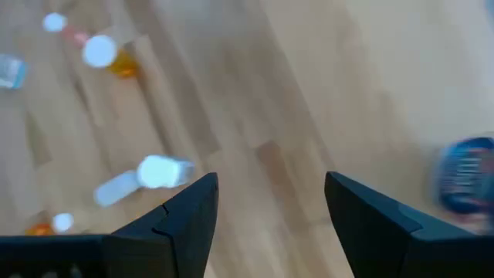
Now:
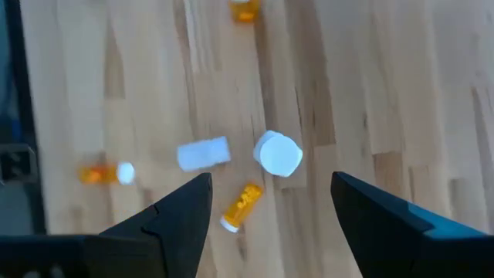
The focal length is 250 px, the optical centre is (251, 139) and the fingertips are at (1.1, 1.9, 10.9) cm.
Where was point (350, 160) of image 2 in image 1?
[236, 159]
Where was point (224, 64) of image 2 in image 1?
[120, 113]
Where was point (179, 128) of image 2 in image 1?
[97, 171]
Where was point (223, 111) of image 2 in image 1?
[127, 148]
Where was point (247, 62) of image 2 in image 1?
[137, 106]
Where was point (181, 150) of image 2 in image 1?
[99, 190]
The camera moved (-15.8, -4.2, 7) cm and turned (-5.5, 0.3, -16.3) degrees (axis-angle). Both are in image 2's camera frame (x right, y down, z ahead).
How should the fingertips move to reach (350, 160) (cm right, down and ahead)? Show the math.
Same point in image 1: (236, 159)
Lens distortion: small
With the camera's turn undone = (236, 159) rotated by (5.5, -0.3, 16.3) degrees = (233, 130)
Shift in x = 233 − 350 = -117 px
Pixels from centre = 233 − 251 = -18 px
Depth = (focal length × move right − pixels from centre × move ahead) ÷ shift = (250 × (-15.8) − (-18) × 7) ÷ (-117) = (-3950 − (-126)) ÷ (-117) = -3824 ÷ (-117) = 32.7 cm
Right of the camera = (x − centre x) × depth ÷ focal length = (350 − 251) × 32.7 ÷ 250 = 12.9 cm
Down from the camera = (y − centre y) × depth ÷ focal length = (160 − 139) × 32.7 ÷ 250 = 2.7 cm
Offset = (right, down, depth) − fingertips = (12.9, 2.7, 32.7) − (1.1, 1.9, 10.9) = (11.8, 0.8, 21.8) cm
If I closed now, would that point be between the fingertips? no
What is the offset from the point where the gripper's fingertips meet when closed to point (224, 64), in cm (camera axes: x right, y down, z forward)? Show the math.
Same point in image 1: (120, 113)
Lens distortion: small
With the camera's turn undone = (120, 113) rotated by (5.5, -0.3, 16.3) degrees = (132, 52)
Shift in x = 132 − 224 = -92 px
Pixels from centre = 132 − 251 = -119 px
Depth = (focal length × move right − pixels from centre × move ahead) ÷ shift = (250 × (-15.8) − (-119) × 7) ÷ (-92) = (-3950 − (-833)) ÷ (-92) = -3117 ÷ (-92) = 33.9 cm
Right of the camera = (x − centre x) × depth ÷ focal length = (224 − 251) × 33.9 ÷ 250 = -3.7 cm
Down from the camera = (y − centre y) × depth ÷ focal length = (64 − 139) × 33.9 ÷ 250 = -10.2 cm
Offset = (right, down, depth) − fingertips = (-3.7, -10.2, 33.9) − (1.1, 1.9, 10.9) = (-4.8, -12.1, 23.0) cm
If I closed now, would that point be between the fingertips? no
